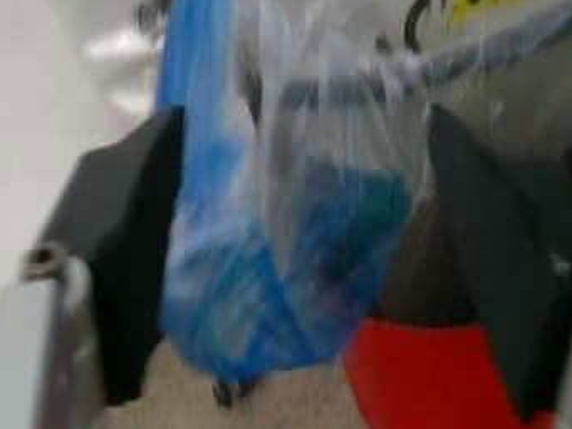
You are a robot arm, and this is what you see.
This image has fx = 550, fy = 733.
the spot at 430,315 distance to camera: 28 cm.
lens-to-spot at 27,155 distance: 47 cm.
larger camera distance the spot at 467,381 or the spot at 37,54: The spot at 37,54.
